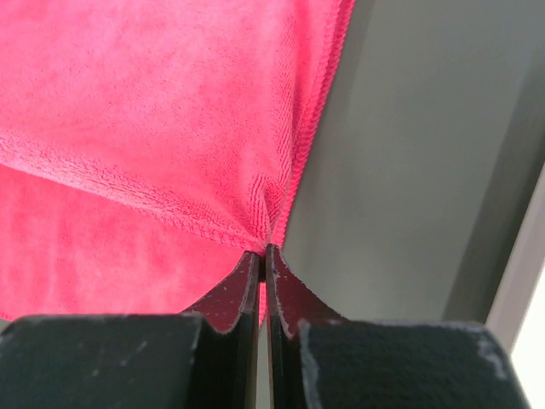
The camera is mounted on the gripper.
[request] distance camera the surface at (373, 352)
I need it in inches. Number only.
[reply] 1.2
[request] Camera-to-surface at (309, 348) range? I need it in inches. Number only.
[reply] 1.3
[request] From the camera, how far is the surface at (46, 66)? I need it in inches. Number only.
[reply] 9.2
